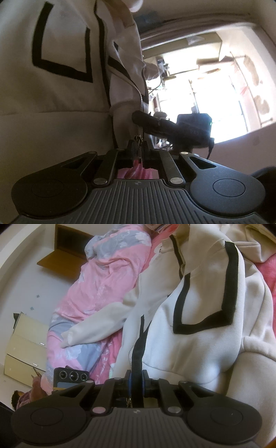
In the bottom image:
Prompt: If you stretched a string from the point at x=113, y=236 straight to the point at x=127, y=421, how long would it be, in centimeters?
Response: Measured point to point, the point at x=113, y=236 and the point at x=127, y=421 are 88.6 cm apart.

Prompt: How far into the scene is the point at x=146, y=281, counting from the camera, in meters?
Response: From the lens, the point at x=146, y=281 is about 0.405 m away.

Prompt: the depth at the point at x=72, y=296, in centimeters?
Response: Looking through the camera, the point at x=72, y=296 is about 66.0 cm away.

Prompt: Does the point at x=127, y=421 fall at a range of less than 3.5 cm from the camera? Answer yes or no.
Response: no

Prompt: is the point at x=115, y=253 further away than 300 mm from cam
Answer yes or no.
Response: yes

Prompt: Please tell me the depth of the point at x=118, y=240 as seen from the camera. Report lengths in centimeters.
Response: The camera is separated from the point at x=118, y=240 by 57.7 cm.

